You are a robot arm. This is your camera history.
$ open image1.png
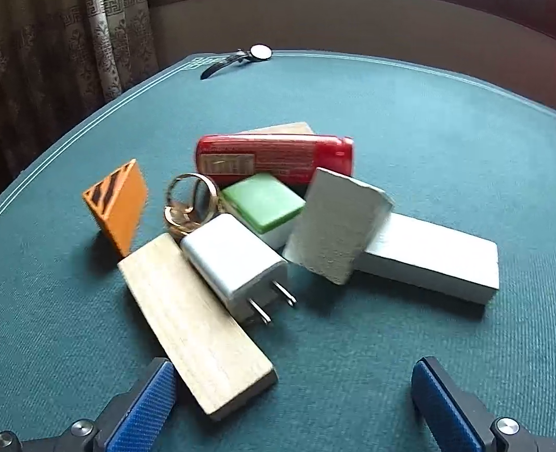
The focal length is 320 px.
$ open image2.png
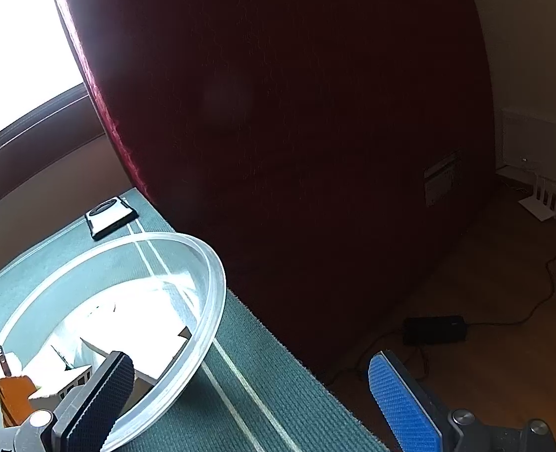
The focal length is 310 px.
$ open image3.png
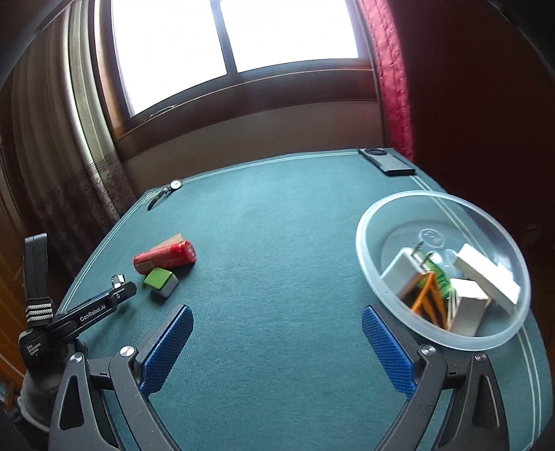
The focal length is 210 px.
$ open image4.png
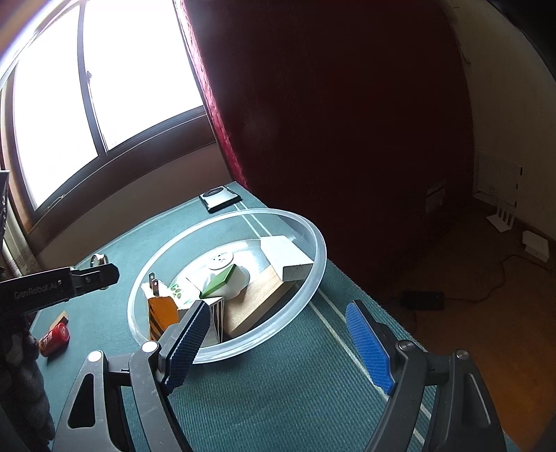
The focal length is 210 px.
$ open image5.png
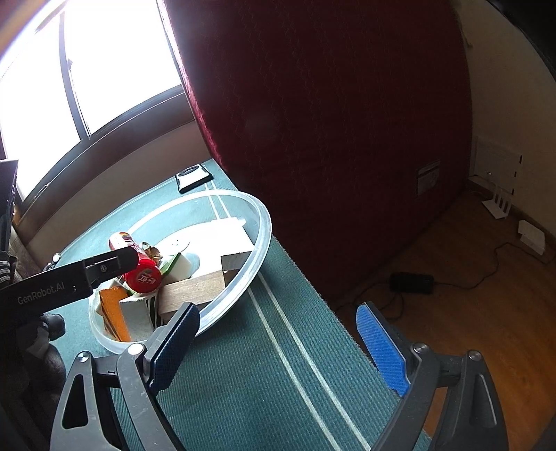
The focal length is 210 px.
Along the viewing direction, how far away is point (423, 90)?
56.8cm

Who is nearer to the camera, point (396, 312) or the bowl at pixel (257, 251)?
the bowl at pixel (257, 251)

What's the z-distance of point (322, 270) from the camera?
77.7cm

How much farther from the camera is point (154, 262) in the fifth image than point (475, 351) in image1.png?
4.5cm

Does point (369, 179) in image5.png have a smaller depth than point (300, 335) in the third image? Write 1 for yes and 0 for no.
0

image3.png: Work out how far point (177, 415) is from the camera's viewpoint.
12.5cm

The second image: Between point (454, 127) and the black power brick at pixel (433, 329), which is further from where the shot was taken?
point (454, 127)

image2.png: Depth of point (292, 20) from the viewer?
53.7cm

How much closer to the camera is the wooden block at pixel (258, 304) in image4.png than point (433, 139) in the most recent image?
53.7cm

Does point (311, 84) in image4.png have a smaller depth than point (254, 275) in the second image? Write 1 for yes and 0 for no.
1

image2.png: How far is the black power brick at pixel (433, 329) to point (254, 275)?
61.3cm

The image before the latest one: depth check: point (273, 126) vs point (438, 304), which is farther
point (438, 304)

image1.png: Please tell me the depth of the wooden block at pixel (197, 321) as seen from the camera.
11.8cm

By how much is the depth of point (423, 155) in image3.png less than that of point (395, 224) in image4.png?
38.7cm

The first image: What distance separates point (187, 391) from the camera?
11.1cm

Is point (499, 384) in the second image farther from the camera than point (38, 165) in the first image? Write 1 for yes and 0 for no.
1

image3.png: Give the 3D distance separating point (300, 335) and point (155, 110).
93.5cm

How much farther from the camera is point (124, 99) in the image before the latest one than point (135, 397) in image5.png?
49.8cm

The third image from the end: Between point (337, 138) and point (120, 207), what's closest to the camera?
point (337, 138)

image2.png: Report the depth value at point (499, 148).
141.5cm

